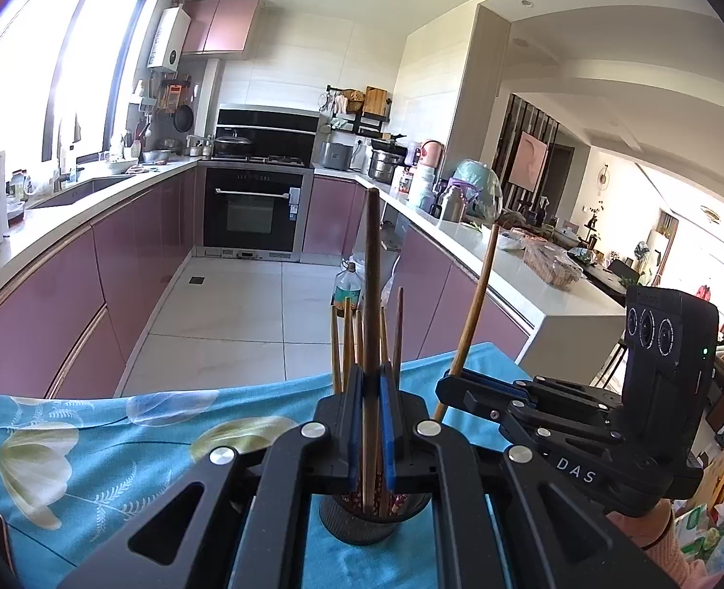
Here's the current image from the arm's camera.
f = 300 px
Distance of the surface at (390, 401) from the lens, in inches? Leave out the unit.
3.7
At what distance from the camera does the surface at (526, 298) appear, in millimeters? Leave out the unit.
629
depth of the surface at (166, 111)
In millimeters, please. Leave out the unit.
1699
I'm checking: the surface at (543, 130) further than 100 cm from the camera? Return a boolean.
true
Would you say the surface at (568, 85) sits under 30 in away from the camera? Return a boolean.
false
